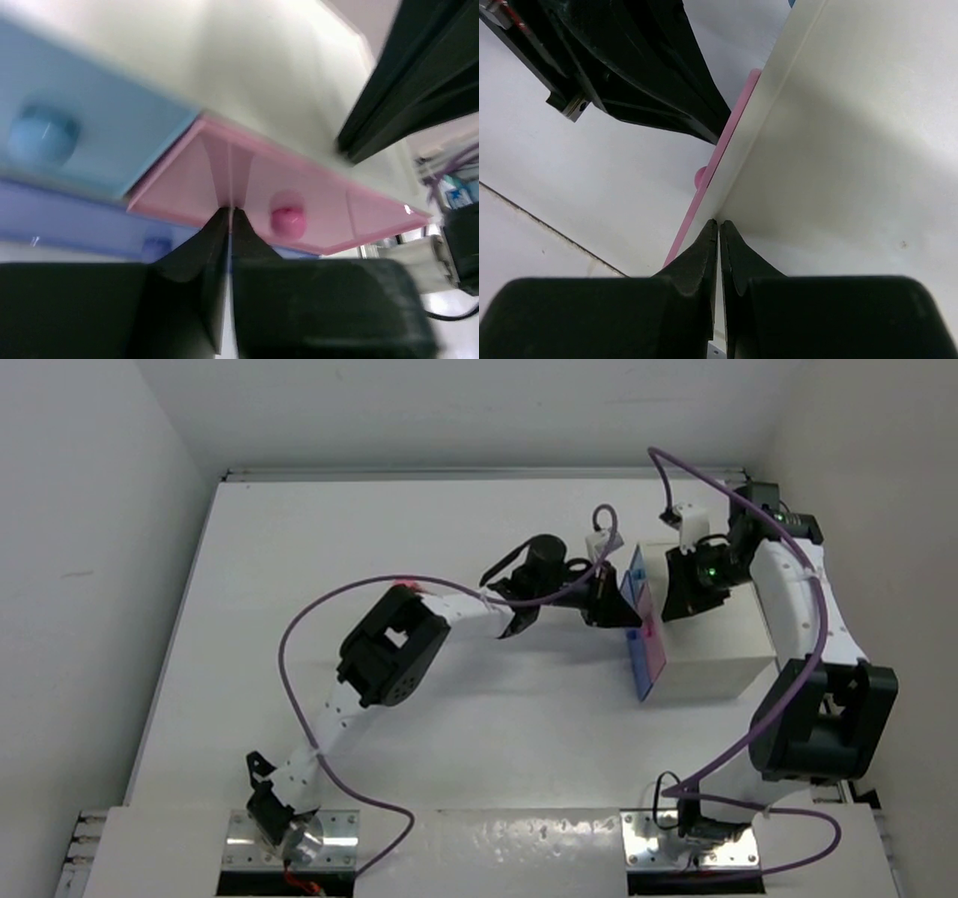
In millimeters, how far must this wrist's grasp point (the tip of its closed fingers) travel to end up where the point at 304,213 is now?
40

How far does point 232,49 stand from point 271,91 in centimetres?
2.4

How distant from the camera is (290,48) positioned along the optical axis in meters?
0.156

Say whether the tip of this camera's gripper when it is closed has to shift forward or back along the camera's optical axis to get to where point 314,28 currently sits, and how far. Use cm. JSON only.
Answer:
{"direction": "forward", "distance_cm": 4.4}

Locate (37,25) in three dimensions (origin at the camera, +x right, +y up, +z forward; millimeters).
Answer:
(-48, 36, 68)

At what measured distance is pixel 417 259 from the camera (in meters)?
0.353

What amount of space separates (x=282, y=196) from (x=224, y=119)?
0.059 meters

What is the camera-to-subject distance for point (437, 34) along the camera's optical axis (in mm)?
92

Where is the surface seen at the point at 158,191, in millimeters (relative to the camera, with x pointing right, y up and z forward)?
(-36, -5, 125)

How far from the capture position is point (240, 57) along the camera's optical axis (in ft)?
0.399

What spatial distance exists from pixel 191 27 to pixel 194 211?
3.21 inches

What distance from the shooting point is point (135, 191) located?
132 mm

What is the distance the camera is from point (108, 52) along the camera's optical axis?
0.256ft

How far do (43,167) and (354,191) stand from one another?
13.0cm

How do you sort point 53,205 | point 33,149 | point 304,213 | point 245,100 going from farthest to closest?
point 304,213
point 53,205
point 245,100
point 33,149

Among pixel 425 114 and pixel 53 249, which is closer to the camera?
pixel 425 114

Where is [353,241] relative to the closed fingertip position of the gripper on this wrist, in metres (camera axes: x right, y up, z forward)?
(0.081, -0.022, 0.045)

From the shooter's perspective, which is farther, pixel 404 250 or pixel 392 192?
pixel 404 250

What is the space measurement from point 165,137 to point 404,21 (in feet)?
0.292

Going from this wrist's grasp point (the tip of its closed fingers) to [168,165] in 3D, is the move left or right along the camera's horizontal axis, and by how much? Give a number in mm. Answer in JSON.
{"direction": "left", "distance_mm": 20}

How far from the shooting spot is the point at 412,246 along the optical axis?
36.8cm

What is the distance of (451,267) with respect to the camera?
0.324 m

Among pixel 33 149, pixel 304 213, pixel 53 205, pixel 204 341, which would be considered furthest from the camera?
pixel 304 213

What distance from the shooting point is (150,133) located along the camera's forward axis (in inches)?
3.86

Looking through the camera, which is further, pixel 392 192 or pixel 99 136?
pixel 392 192

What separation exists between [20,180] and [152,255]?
83mm

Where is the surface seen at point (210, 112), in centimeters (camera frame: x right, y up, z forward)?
(-1.0, 2.1, 9.1)
